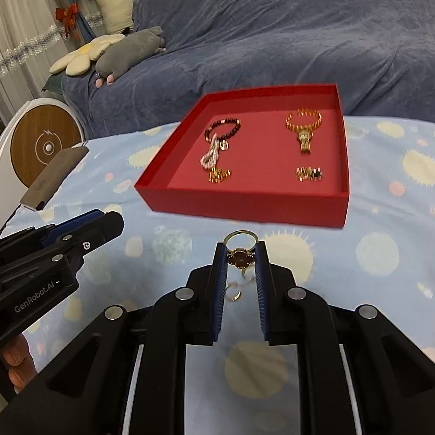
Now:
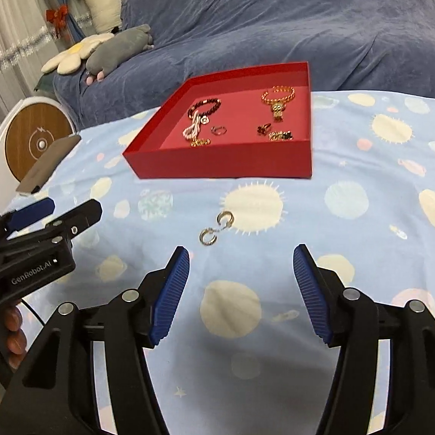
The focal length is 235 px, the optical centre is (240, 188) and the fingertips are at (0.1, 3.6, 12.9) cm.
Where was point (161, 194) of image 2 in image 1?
[178, 235]
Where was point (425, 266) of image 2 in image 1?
out of view
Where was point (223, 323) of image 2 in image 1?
[248, 383]
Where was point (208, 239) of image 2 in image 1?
[232, 295]
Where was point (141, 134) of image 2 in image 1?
[154, 163]
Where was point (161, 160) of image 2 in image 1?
[177, 196]
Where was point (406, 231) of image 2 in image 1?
[432, 289]
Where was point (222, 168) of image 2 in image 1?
[246, 211]
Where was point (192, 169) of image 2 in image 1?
[213, 210]
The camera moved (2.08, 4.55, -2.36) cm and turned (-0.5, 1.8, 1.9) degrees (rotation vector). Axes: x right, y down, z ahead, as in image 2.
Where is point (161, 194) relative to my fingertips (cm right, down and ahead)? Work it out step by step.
Match in image 1: (178, 235)
Lens distortion: small
Without the rotation = (178, 235) rotated by (0.5, -1.8, -1.9) degrees = (172, 235)
Disparity in y = 235 - 194 = 41 px
Pixels from centre = 235 - 188 = 47 px
Depth = (focal length * move down - pixels from centre * move ahead) / disparity = (235 * 4.55 - 47 * (-2.36)) / 41 = (1069.25 - (-110.92)) / 41 = 1180.17 / 41 = 28.8 cm
Right of the camera ~ -10.0 cm
Down from the camera ~ 0.8 cm
From the fingertips = (right, down, depth) - fingertips = (-10.0, 0.8, 28.8) - (0.1, 3.6, 12.9) = (-10.1, -2.8, 15.9) cm
Between the fingers? no
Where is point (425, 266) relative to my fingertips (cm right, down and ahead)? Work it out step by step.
Match in image 1: out of view, so can't triangulate
Estimated depth ~ 14.6 cm
Right of the camera ~ 15.9 cm
Down from the camera ~ 6.7 cm
From the fingertips = (right, down, depth) - fingertips = (15.9, 6.7, 14.6) - (0.1, 3.6, 12.9) = (15.8, 3.1, 1.7) cm
Between the fingers? no
